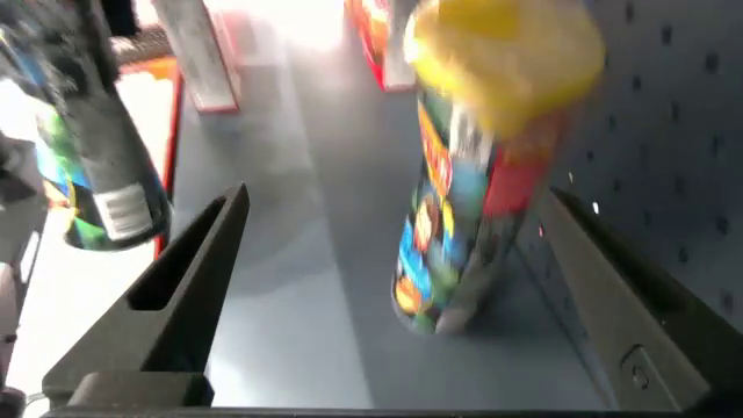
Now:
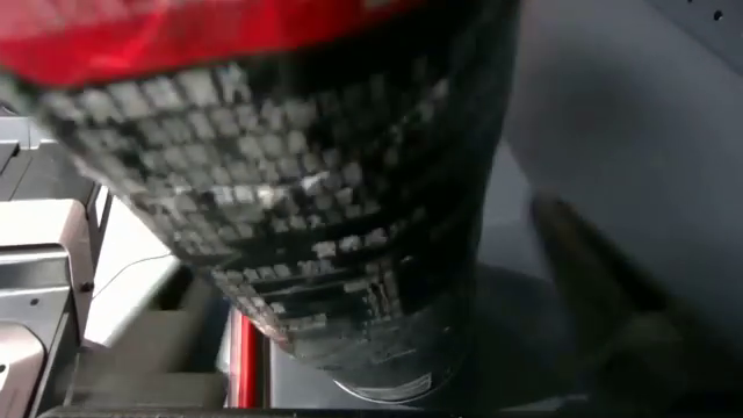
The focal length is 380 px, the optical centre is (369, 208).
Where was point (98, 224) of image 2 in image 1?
[23, 282]
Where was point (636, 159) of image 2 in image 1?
hidden
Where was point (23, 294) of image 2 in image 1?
out of view
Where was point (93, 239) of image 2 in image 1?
[18, 296]
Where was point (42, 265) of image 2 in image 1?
out of view
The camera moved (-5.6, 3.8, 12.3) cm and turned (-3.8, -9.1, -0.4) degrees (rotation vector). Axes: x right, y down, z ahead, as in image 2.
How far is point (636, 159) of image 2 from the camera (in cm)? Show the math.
In image 1: hidden, so can't triangulate
Depth by eye: about 20.6 cm
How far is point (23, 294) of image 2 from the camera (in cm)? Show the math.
In image 1: out of view, so can't triangulate
Depth by eye: about 33.3 cm
